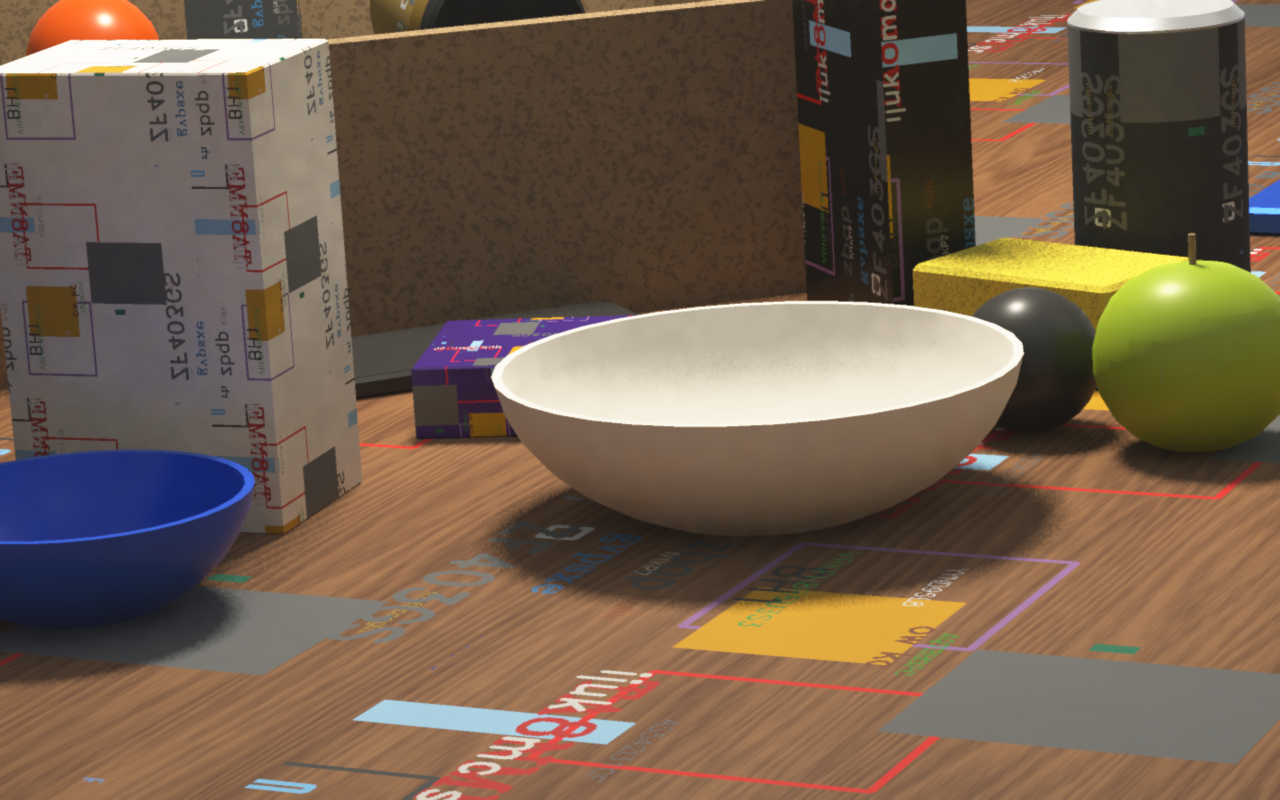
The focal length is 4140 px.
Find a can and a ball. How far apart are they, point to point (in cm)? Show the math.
Can: pixel (1160, 128), depth ≈ 153.0 cm
Ball: pixel (1046, 358), depth ≈ 140.4 cm
Offset across the image ≈ 10.2 cm
Depth offset = 153.0 − 140.4 = 12.6 cm
Total distance = √(offset across the image² + depth offset²) = √(10.2² + 12.6²) = 16.2 cm
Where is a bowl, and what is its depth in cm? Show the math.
Location: (757, 386)
Edges: (510, 424), (1000, 414)
Span in pixels = √((1000 − 510)² + (424 − 414)²) = 490 px
True span ≈ 15.6 cm
Depth = focal length × true span / span in pixels = 4140 × 15.6 / 490 = 131.8 cm
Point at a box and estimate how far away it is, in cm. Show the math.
Location: (180, 261)
Edges: (154, 40), (185, 451)
Span in pixels = √((185 − 154)² + (451 − 40)²) = 412 px
True span ≈ 14.0 cm
Depth = focal length × true span / span in pixels = 4140 × 14.0 / 412 = 140.7 cm
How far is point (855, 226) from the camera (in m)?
1.584
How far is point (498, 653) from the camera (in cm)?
121.7
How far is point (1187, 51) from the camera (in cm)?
152.4
